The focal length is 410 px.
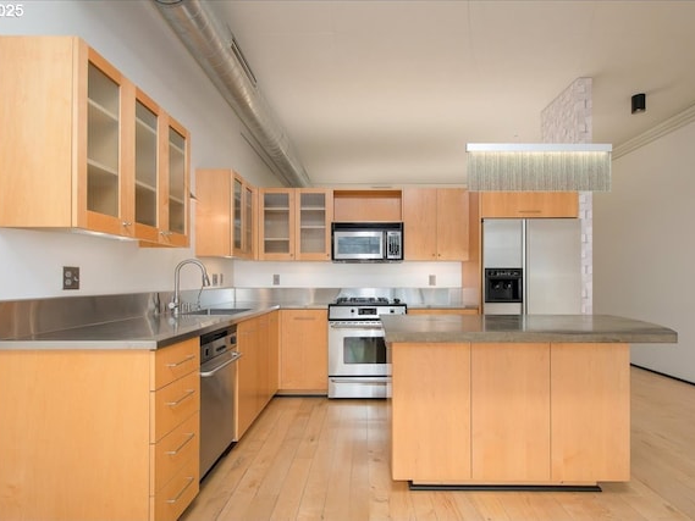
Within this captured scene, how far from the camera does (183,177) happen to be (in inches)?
103

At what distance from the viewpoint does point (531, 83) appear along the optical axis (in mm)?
3586

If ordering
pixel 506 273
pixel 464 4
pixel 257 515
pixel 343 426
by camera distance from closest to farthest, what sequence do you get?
pixel 257 515, pixel 464 4, pixel 343 426, pixel 506 273

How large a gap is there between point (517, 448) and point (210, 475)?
174 centimetres

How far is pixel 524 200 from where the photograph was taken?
12.6 ft

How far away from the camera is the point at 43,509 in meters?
1.64

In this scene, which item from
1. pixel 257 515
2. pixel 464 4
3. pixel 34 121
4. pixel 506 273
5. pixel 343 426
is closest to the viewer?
pixel 34 121

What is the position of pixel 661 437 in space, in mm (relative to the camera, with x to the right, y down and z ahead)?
(2257, 1273, 2915)

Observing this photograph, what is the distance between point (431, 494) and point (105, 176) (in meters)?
2.23

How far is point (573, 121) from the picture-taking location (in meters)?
3.56

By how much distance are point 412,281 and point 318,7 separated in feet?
9.94

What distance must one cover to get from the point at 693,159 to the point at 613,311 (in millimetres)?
2149

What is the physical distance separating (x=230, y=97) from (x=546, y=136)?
10.1 ft

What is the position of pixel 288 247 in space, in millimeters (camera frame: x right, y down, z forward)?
(-628, -144, 4467)

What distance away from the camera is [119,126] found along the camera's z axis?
1.87 meters

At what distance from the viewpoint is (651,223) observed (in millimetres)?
4834

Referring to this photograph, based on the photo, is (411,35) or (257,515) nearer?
(257,515)

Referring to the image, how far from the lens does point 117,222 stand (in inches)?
73.2

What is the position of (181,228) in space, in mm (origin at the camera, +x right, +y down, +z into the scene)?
(-1021, -195, 2574)

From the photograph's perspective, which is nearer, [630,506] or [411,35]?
[630,506]

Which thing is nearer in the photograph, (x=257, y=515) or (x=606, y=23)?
(x=257, y=515)

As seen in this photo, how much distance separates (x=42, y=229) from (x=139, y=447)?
3.31 feet

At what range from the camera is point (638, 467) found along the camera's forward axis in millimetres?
2463
